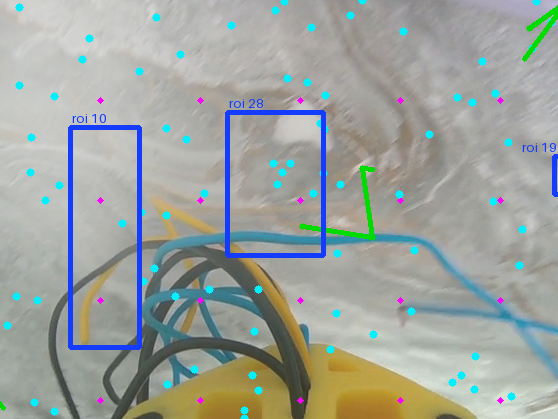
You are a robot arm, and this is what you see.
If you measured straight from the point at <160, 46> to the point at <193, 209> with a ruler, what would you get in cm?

about 5.6 cm

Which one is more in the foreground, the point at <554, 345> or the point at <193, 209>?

the point at <193, 209>

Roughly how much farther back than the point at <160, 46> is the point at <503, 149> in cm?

about 2.9 cm

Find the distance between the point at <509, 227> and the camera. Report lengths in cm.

about 16.9 cm

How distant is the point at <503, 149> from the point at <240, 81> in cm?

about 11.1 cm

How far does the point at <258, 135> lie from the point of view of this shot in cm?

about 14.8 cm

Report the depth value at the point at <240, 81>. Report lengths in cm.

about 14.9 cm

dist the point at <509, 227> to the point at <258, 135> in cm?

about 10.9 cm

